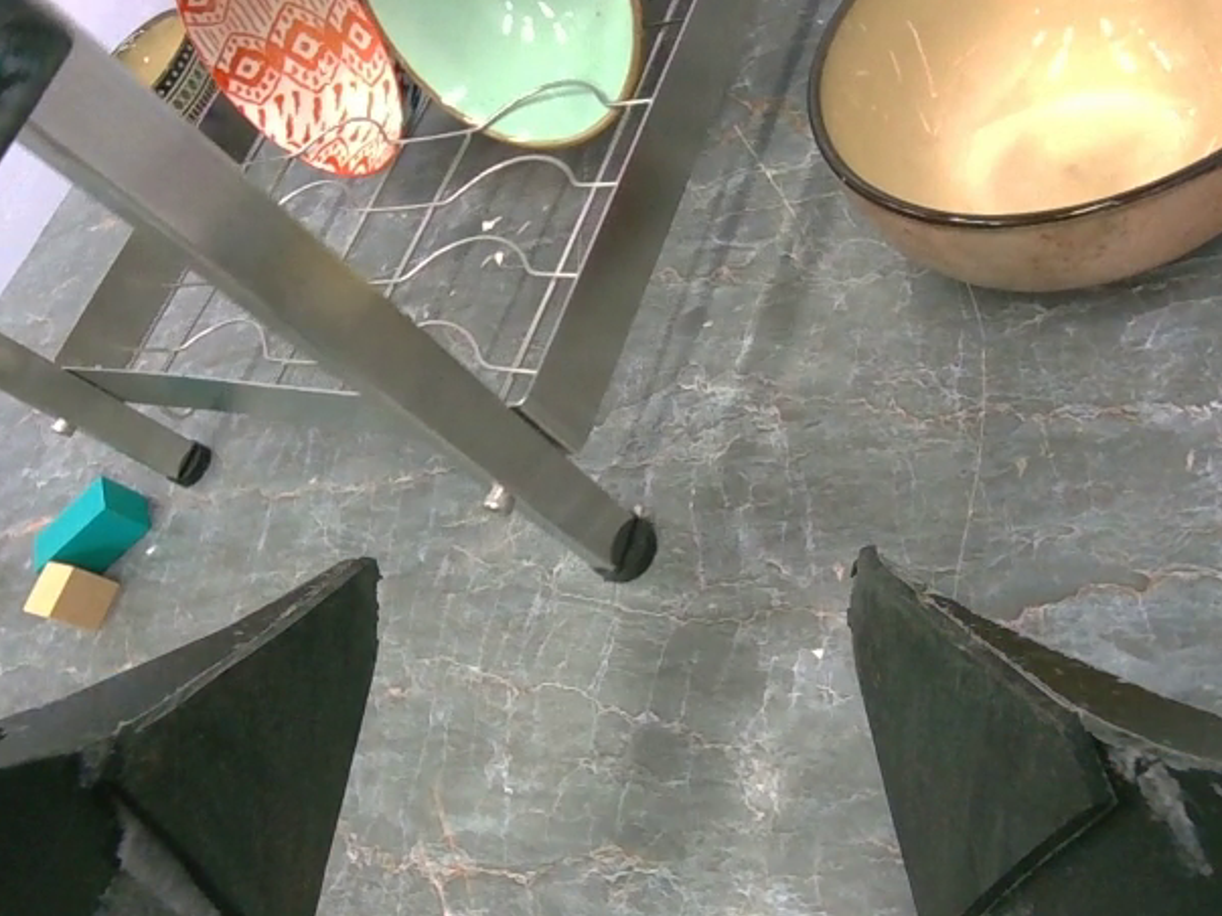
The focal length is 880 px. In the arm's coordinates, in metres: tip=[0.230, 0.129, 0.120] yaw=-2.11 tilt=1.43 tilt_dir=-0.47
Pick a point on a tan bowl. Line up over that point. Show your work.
Tan bowl: pixel (1064, 128)
Where the gripper would land: (811, 725)
Error right in the picture ≈ 0.103 m
Error up in the picture ≈ 0.167 m
Picture right, in the arm's axes = (cos(yaw), sin(yaw)) = (cos(-2.11), sin(-2.11)) = (-0.513, -0.858)
Picture up, in the arm's axes = (-sin(yaw), cos(yaw)) = (0.858, -0.513)
Move = error right × picture right + error up × picture up = 0.103 × (-0.513, -0.858) + 0.167 × (0.858, -0.513) = (0.090, -0.174) m
Goal = tip + move = (0.230, 0.129) + (0.090, -0.174) = (0.320, -0.045) m
Distance to move = √(0.090² + (-0.174)²) = 0.196 m
Lined up to begin with (within 0.02 m)? 0.196 ≥ 0.02, so no
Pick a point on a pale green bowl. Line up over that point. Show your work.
Pale green bowl: pixel (491, 43)
Where the gripper would land: (811, 725)
Error right in the picture ≈ -0.079 m
Error up in the picture ≈ 0.263 m
Picture right, in the arm's axes = (cos(yaw), sin(yaw)) = (cos(-2.11), sin(-2.11)) = (-0.513, -0.858)
Picture up, in the arm's axes = (-sin(yaw), cos(yaw)) = (0.858, -0.513)
Move = error right × picture right + error up × picture up = -0.079 × (-0.513, -0.858) + 0.263 × (0.858, -0.513) = (0.266, -0.067) m
Goal = tip + move = (0.230, 0.129) + (0.266, -0.067) = (0.496, 0.062) m
Distance to move = √(0.266² + (-0.067)²) = 0.274 m
Lined up to begin with (within 0.02 m)? 0.274 ≥ 0.02, so no
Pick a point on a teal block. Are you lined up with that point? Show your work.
Teal block: pixel (86, 540)
Where the gripper would land: (811, 725)
Error right in the picture ≈ -0.339 m
Error up in the picture ≈ 0.125 m
Picture right, in the arm's axes = (cos(yaw), sin(yaw)) = (cos(-2.11), sin(-2.11)) = (-0.513, -0.858)
Picture up, in the arm's axes = (-sin(yaw), cos(yaw)) = (0.858, -0.513)
Move = error right × picture right + error up × picture up = -0.339 × (-0.513, -0.858) + 0.125 × (0.858, -0.513) = (0.281, 0.227) m
Goal = tip + move = (0.230, 0.129) + (0.281, 0.227) = (0.511, 0.356) m
Distance to move = √(0.281² + 0.227²) = 0.361 m
Lined up (within 0.02 m)? 0.361 ≥ 0.02, so no
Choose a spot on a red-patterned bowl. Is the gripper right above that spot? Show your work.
Red-patterned bowl: pixel (294, 57)
Where the gripper would land: (811, 725)
Error right in the picture ≈ -0.195 m
Error up in the picture ≈ 0.325 m
Picture right, in the arm's axes = (cos(yaw), sin(yaw)) = (cos(-2.11), sin(-2.11)) = (-0.513, -0.858)
Picture up, in the arm's axes = (-sin(yaw), cos(yaw)) = (0.858, -0.513)
Move = error right × picture right + error up × picture up = -0.195 × (-0.513, -0.858) + 0.325 × (0.858, -0.513) = (0.379, 0.001) m
Goal = tip + move = (0.230, 0.129) + (0.379, 0.001) = (0.609, 0.130) m
Distance to move = √(0.379² + 0.001²) = 0.379 m
Lined up (within 0.02 m)? 0.379 ≥ 0.02, so no
